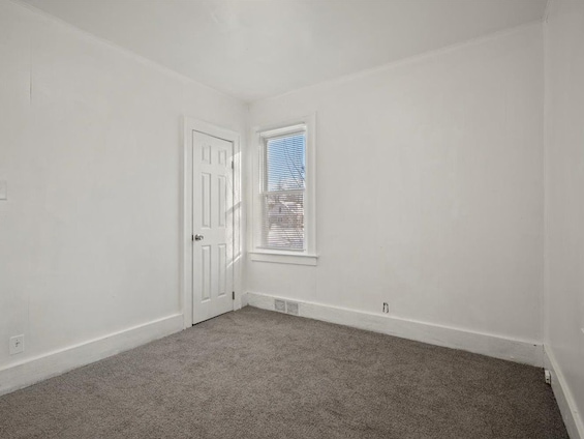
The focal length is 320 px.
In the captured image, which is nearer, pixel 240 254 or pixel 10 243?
pixel 10 243

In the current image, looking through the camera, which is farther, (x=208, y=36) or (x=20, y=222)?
(x=208, y=36)

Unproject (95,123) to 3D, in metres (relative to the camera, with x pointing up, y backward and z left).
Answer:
(0.83, -2.73, 1.72)

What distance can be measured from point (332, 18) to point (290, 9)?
347mm

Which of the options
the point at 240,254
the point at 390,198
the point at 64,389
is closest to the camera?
the point at 64,389

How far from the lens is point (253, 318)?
3.83 meters

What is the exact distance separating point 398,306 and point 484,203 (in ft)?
4.18

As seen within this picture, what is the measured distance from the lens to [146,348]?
296cm

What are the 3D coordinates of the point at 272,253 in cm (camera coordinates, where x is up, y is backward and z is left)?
(-44, -414, 26)

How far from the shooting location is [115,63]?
9.44ft

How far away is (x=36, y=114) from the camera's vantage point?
236 cm

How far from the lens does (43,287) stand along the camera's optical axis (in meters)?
2.40

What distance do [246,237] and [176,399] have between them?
97.4 inches

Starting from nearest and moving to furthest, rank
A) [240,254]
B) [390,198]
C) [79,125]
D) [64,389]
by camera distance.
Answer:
1. [64,389]
2. [79,125]
3. [390,198]
4. [240,254]

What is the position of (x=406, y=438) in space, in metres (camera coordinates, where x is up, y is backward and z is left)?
(-1.19, -1.76, -0.62)

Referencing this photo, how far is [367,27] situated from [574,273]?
228 cm

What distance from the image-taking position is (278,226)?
422cm

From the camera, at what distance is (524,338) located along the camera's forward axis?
2713 mm

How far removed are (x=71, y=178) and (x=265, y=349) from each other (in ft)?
7.27

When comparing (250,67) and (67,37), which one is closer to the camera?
(67,37)

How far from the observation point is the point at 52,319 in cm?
244

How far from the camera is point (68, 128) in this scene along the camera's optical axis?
8.36 ft

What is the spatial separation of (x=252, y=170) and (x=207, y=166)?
72 cm
